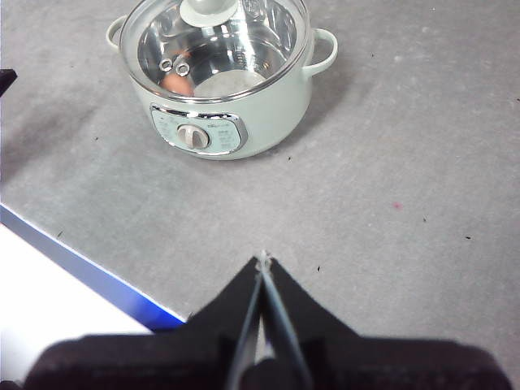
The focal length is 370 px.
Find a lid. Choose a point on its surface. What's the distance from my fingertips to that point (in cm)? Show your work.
Where the fingertips would meet: at (269, 281), depth ≈ 12.3 cm
Lid: at (226, 61), depth ≈ 55.8 cm
Forward = object depth − fingertip depth = 55.8 − 12.3 = 43.5 cm
Right of the fingertips ≈ -6.2 cm
Down from the fingertips ≈ -23.2 cm
Straight-line distance = √(forward² + right² + down²) = √(43.5² + (-6.2)² + (-23.2)²) = 49.7 cm
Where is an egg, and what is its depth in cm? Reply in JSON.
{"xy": [177, 84], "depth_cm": 50.6}
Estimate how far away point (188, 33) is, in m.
0.514
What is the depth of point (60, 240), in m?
0.485
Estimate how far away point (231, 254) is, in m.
0.461
